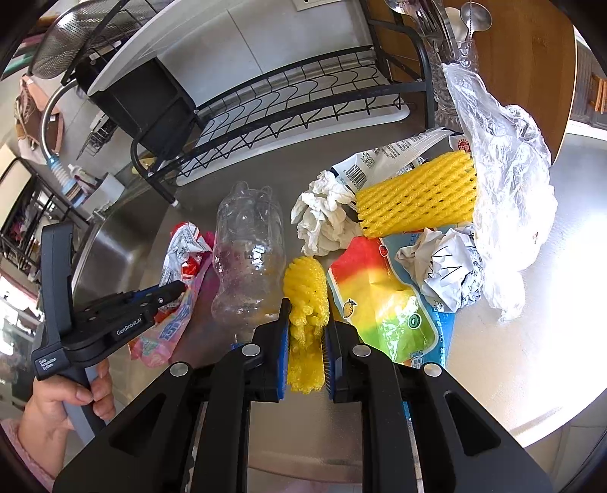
Which one is closer to the lens, the surface at [123, 215] or the rainbow ice-pop wrapper at [383, 300], in this image? Use a full sentence.
Answer: Looking at the surface at [123, 215] and the rainbow ice-pop wrapper at [383, 300], what sits nearer the lens is the rainbow ice-pop wrapper at [383, 300].
How far does the surface at [302, 124] sit from the rainbow ice-pop wrapper at [383, 300], in cm? Use a full sentence.
Answer: In the real scene, the rainbow ice-pop wrapper at [383, 300] and the surface at [302, 124] are separated by 22.6 cm, point to point.
Tell me how far into the scene the surface at [360, 387] sits, measured from the camera. Measure in cm. Use a full sentence.
Answer: The surface at [360, 387] lies at roughly 6.8 cm from the camera.
